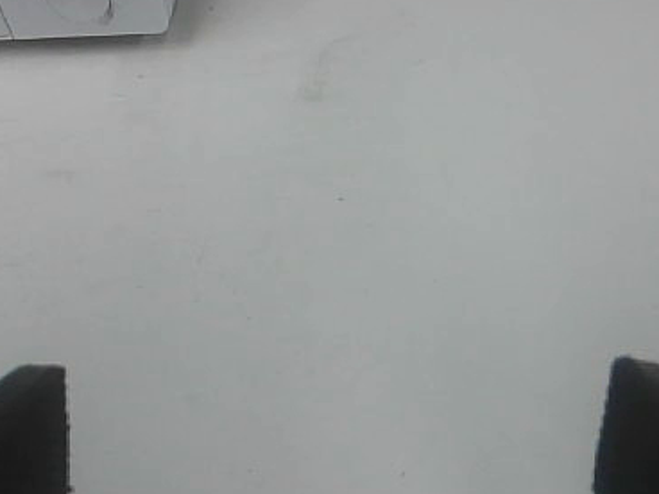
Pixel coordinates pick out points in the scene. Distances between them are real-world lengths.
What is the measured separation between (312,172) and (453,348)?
125 mm

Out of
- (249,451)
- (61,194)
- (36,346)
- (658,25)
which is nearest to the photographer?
(249,451)

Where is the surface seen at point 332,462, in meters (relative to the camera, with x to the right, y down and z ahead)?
(0.001, 0.088, 0.370)

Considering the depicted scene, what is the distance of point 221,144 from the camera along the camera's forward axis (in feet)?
1.58

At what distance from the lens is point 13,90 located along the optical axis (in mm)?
522

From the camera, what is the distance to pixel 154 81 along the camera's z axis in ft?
1.70

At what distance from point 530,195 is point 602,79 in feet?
0.31

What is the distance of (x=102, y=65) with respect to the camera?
52.9 cm

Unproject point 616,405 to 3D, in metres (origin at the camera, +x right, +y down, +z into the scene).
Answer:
(0.037, 0.020, 0.116)

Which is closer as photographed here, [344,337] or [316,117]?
[344,337]

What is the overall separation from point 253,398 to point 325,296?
0.06 meters

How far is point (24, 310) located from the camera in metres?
0.43

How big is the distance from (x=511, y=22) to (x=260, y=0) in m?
0.16

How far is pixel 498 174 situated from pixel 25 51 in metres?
0.30

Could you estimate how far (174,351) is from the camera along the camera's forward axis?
40.7cm

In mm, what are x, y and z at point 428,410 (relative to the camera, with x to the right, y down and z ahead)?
(42, 69, 380)

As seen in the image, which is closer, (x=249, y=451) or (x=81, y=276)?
(x=249, y=451)

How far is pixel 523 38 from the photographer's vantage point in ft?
1.69

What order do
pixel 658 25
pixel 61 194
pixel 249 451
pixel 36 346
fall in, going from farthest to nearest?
1. pixel 658 25
2. pixel 61 194
3. pixel 36 346
4. pixel 249 451

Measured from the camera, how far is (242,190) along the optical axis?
1.513 feet

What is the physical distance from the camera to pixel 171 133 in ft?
1.61

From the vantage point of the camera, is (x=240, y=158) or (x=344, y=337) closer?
(x=344, y=337)

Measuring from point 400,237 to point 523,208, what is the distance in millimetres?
63
